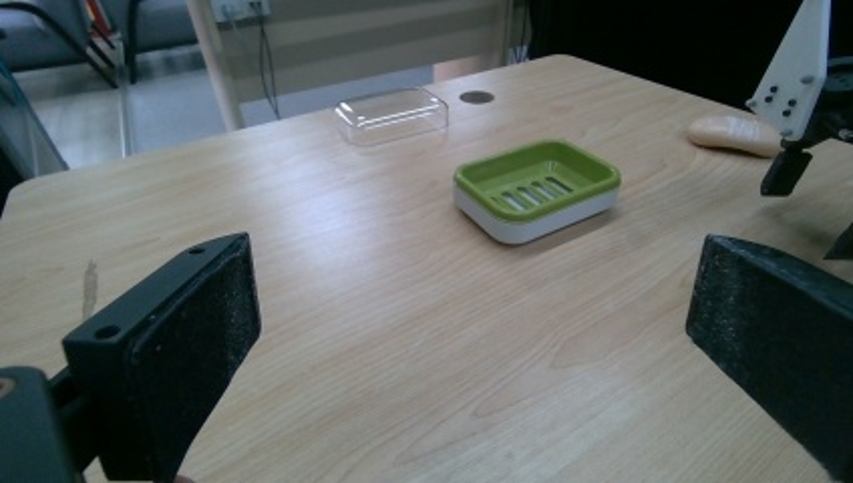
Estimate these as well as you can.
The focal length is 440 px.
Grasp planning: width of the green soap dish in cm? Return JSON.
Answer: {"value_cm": 13.4}
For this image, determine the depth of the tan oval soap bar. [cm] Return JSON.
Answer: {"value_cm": 44.7}
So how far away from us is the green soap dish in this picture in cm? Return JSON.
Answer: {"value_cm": 39.3}
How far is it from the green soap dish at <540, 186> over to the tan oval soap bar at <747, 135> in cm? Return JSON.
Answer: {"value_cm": 24.4}
